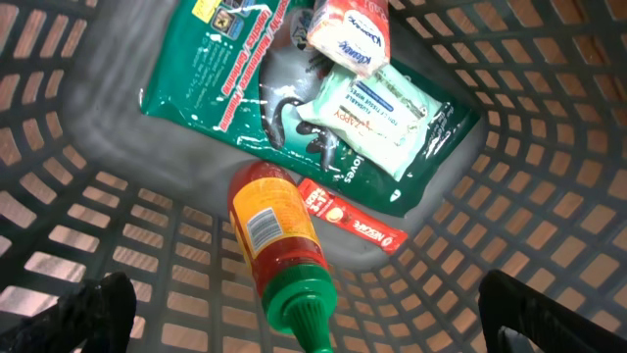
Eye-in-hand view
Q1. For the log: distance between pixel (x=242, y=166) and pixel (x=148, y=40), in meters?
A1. 0.118

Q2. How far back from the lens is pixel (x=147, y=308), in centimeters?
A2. 17.3

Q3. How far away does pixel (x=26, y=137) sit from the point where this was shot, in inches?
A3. 7.3

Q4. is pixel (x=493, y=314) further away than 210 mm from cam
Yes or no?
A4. no

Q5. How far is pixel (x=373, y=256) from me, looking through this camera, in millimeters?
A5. 374

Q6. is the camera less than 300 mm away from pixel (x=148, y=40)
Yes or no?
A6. yes

